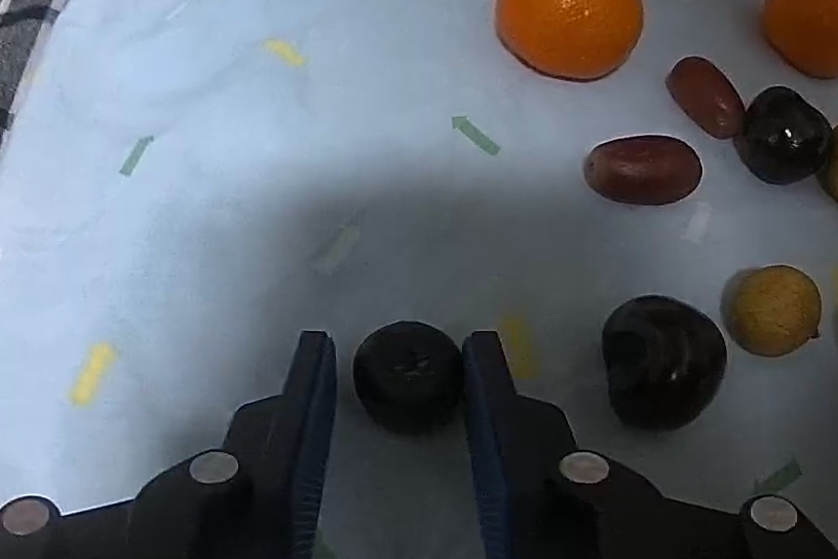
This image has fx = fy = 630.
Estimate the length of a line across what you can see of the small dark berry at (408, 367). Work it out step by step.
True size ≈ 2.3 cm
Edges: (408, 321), (408, 436)
Size in the image = 436 - 321 = 115 px
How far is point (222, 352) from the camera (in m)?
0.131
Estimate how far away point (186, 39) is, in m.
0.198
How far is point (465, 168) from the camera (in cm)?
16.5
